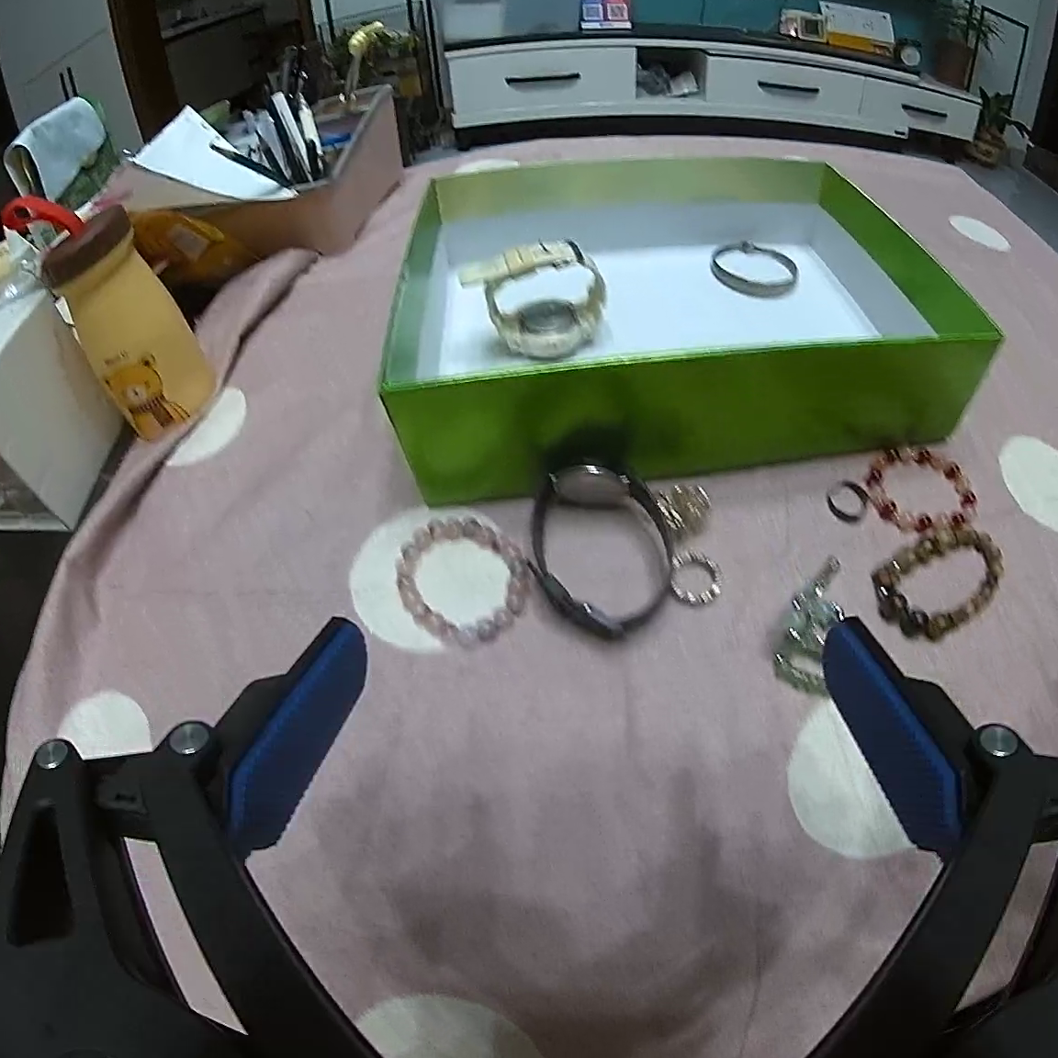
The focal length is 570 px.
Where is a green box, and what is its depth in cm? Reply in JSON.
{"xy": [681, 410], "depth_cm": 22.0}
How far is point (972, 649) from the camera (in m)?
0.194
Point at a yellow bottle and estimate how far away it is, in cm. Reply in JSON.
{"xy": [135, 335], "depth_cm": 23.7}
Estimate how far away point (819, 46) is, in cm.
151.9
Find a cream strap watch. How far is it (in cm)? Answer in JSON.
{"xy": [554, 327], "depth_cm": 30.2}
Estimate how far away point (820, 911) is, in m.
0.136
